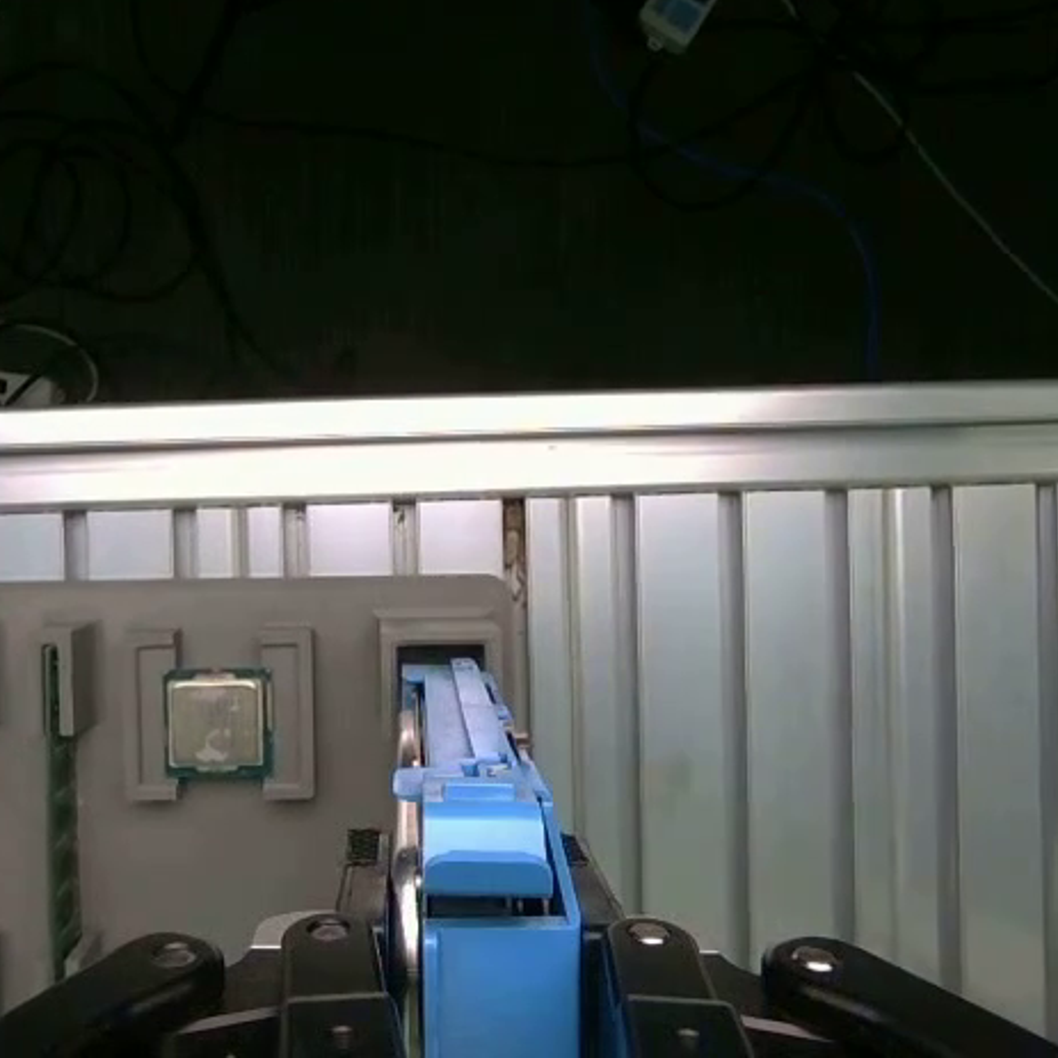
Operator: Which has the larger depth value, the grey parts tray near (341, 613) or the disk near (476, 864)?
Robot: Between the grey parts tray near (341, 613) and the disk near (476, 864), the greater distance from the camera belongs to the grey parts tray.
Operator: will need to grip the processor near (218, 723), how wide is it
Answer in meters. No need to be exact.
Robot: From the image, the width of the processor near (218, 723) is estimated at 0.04 meters.
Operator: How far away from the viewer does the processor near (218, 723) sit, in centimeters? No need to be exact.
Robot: The distance between the lens and the processor near (218, 723) is 31 centimeters.
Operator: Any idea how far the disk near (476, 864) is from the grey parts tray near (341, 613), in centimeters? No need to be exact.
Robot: The real-world distance between the disk near (476, 864) and the grey parts tray near (341, 613) is approximately 20 centimeters.
